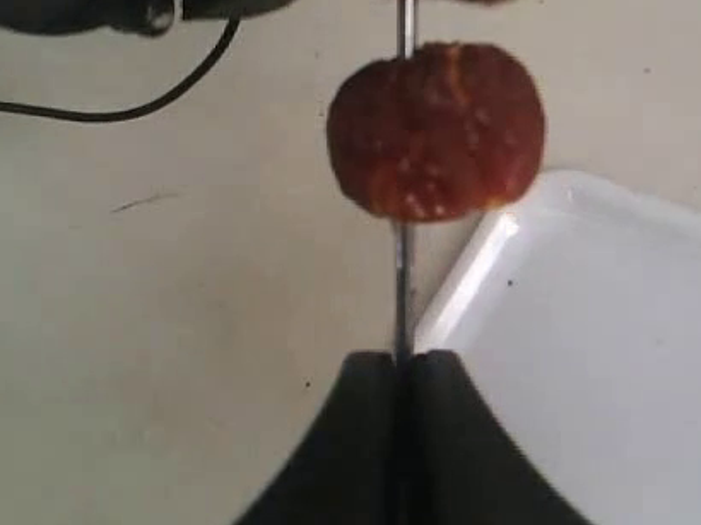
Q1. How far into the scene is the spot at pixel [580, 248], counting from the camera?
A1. About 28.9 cm from the camera.

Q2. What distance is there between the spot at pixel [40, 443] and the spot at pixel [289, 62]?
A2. roughly 23.8 cm

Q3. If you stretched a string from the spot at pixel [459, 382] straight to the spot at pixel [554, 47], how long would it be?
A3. That's roughly 26.0 cm.

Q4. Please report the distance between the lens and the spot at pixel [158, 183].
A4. About 49.3 cm.

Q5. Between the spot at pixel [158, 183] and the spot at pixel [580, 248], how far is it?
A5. Estimated: 28.2 cm.

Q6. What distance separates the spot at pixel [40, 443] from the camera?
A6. That's 45.8 cm.

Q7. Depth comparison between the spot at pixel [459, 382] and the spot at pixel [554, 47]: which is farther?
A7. The spot at pixel [554, 47], I'd say.

